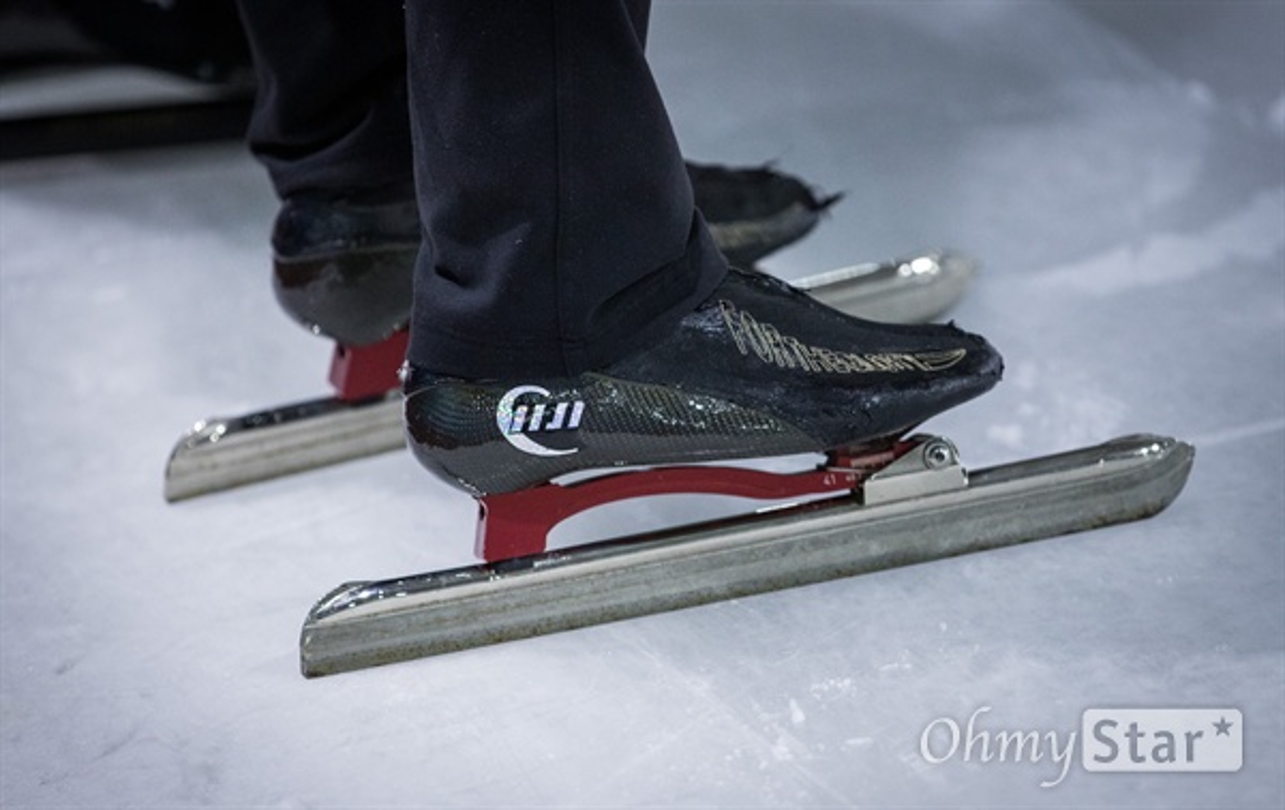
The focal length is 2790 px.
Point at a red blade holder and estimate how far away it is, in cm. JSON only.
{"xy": [572, 500], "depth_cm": 128.7}
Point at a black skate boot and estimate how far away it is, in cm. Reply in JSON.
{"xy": [701, 395], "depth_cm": 125.2}
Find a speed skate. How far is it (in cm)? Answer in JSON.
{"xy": [737, 551], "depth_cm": 127.5}
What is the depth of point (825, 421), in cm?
127.1
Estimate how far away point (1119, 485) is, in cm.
130.1
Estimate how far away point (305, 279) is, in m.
1.432
